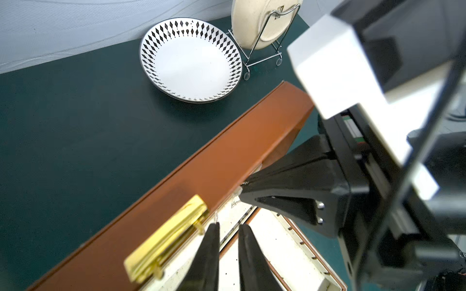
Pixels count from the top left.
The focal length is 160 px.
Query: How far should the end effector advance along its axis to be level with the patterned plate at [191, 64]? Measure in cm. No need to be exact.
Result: 27 cm more.
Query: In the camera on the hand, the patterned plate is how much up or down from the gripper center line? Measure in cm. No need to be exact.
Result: The patterned plate is 7 cm up.
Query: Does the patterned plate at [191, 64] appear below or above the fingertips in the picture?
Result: The patterned plate at [191, 64] appears above the fingertips in the picture.
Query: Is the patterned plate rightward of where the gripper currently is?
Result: No
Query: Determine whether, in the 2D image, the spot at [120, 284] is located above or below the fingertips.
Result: The spot at [120, 284] appears below the fingertips in the 2D image.
